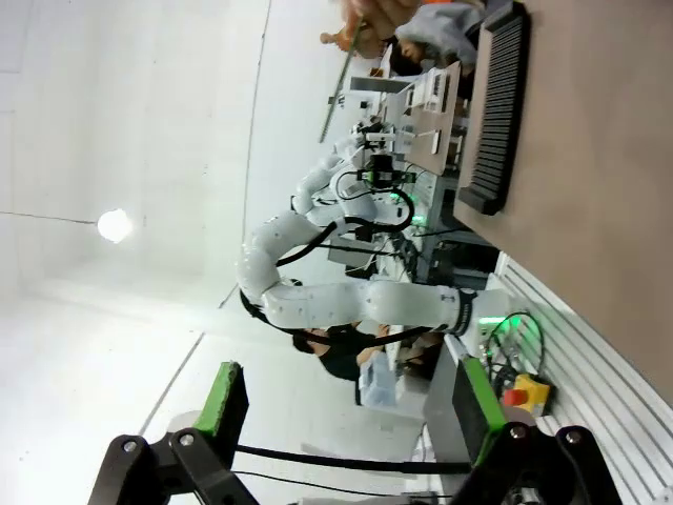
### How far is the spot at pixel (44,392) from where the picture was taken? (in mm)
The camera is 2452 millimeters from the spot at pixel (44,392).

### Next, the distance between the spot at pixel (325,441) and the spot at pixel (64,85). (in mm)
5477 millimeters or so.

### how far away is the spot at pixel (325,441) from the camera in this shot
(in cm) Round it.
The spot at pixel (325,441) sits about 290 centimeters away.

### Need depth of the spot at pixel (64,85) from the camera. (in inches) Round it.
151 inches, roughly.

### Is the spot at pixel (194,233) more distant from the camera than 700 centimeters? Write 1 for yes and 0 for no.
0

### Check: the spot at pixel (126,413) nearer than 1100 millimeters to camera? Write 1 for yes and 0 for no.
0

